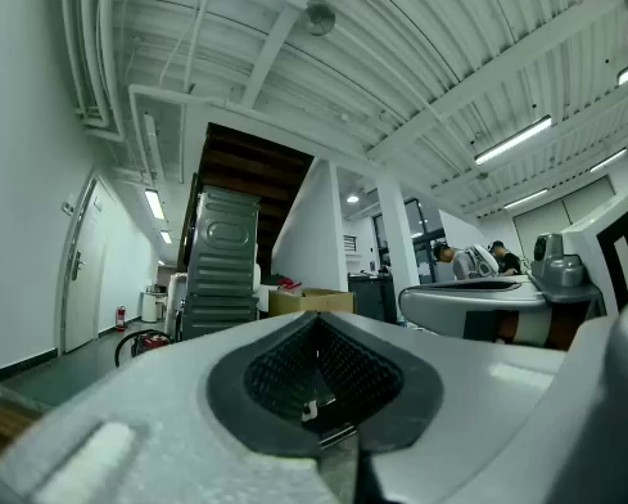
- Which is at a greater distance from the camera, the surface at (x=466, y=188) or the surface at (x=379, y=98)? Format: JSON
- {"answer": "surface at (x=466, y=188)"}
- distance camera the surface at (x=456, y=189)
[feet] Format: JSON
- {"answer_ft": 10.2}
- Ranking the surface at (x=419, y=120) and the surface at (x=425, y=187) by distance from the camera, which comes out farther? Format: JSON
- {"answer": "surface at (x=425, y=187)"}
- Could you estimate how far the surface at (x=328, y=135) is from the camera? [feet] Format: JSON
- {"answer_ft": 5.9}
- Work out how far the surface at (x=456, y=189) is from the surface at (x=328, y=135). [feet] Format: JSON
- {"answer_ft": 9.6}
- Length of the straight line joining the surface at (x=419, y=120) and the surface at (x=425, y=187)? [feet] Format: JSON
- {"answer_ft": 5.8}
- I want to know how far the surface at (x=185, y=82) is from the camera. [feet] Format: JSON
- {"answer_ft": 3.1}
